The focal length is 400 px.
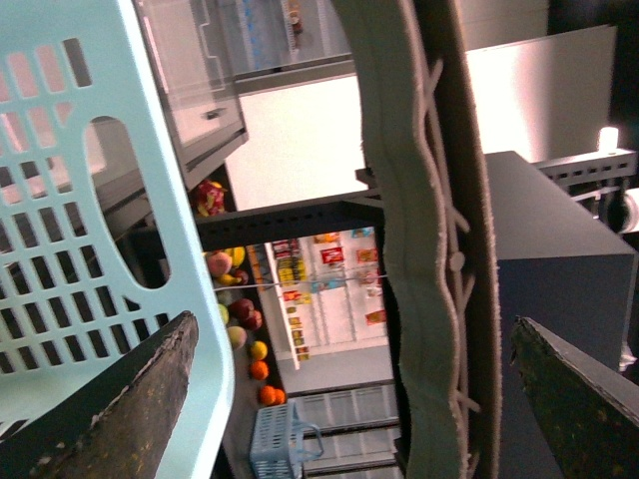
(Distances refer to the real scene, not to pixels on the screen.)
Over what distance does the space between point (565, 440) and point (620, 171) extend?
78.1 cm

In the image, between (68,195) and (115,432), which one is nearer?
(115,432)

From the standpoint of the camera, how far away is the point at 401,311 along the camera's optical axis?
76 mm

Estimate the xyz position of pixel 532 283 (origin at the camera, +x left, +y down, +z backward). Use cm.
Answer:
(-16.1, 3.0, -29.7)

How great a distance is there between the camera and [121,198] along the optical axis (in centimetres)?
54.4

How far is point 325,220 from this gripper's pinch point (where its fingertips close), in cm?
61.2

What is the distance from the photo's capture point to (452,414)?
71 mm

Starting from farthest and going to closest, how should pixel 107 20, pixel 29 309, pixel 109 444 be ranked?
pixel 29 309, pixel 107 20, pixel 109 444

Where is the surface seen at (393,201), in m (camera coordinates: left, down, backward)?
(-0.013, -0.007, -0.070)

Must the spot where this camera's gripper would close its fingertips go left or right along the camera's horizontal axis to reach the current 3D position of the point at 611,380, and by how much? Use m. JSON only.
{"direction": "right", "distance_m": 0.046}

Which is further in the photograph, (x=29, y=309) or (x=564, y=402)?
(x=29, y=309)

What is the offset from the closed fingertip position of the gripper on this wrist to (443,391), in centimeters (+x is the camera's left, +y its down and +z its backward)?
(-1.4, 0.5, 3.0)

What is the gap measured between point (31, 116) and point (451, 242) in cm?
25.3

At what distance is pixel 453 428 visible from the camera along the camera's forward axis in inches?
2.80

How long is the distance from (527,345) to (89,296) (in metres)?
0.26

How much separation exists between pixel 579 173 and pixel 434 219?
76.8 centimetres

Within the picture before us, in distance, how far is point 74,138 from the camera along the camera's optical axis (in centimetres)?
22.9

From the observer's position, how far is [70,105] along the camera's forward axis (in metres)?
0.22

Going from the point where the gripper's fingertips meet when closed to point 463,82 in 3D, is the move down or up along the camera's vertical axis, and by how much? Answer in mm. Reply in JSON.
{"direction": "up", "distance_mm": 49}

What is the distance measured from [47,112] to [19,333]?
0.16 meters

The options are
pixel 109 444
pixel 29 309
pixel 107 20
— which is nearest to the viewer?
pixel 109 444

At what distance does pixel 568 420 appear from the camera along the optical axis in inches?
3.14

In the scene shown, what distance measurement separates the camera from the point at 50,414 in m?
0.07

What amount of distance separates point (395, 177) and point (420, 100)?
0.01 m

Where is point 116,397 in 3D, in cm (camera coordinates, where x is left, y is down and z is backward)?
(3.5, 2.6, -6.8)

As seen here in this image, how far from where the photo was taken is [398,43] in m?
0.06

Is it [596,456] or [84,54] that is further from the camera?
[84,54]
